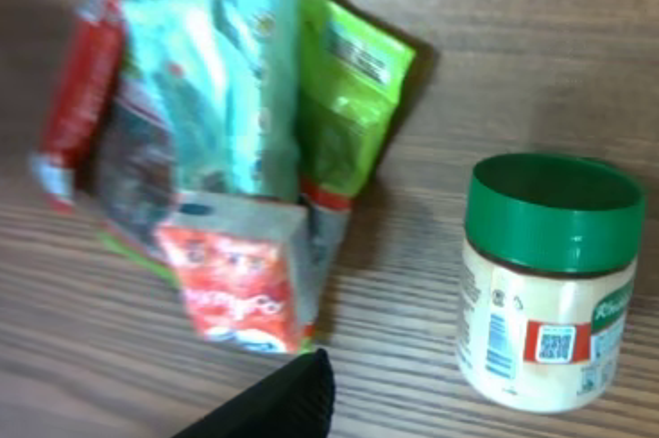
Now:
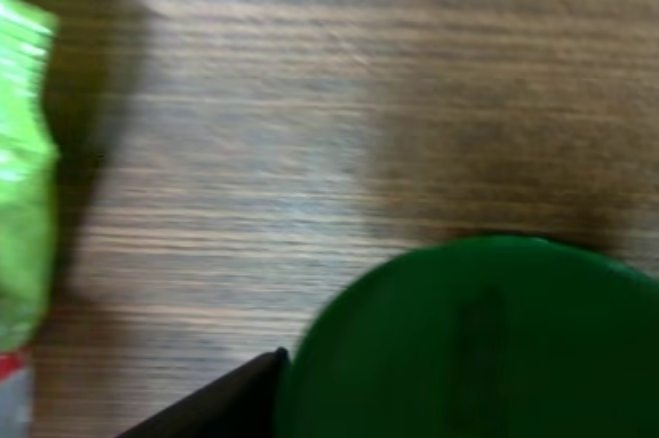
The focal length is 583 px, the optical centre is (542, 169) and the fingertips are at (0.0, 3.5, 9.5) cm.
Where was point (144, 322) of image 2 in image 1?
[402, 196]
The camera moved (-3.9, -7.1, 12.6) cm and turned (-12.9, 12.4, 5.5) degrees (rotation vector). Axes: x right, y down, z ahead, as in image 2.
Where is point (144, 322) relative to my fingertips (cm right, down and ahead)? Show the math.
Match in image 1: (402, 196)
Lens distortion: small
With the camera's turn undone = (402, 196) rotated by (12.9, -12.4, -5.5) degrees = (253, 81)
Shift in y = 81 − 322 = -241 px
Pixels from centre = 81 − 169 = -88 px
Depth = (focal length × move down − pixels from centre × move ahead) ÷ shift = (583 × (-7.1) − (-88) × 12.6) ÷ (-241) = (-4139.3 − (-1108.8)) ÷ (-241) = -3030.5 ÷ (-241) = 12.6 cm
Right of the camera = (x − centre x) × depth ÷ focal length = (144 − 542) × 12.6 ÷ 583 = -8.6 cm
Down from the camera = (y − centre y) × depth ÷ focal length = (322 − 169) × 12.6 ÷ 583 = 3.3 cm
Offset = (right, down, depth) − fingertips = (-8.6, 3.3, 12.6) − (0.0, 3.5, 9.5) = (-8.6, -0.2, 3.1) cm
Would the fingertips close on that exact spot? no
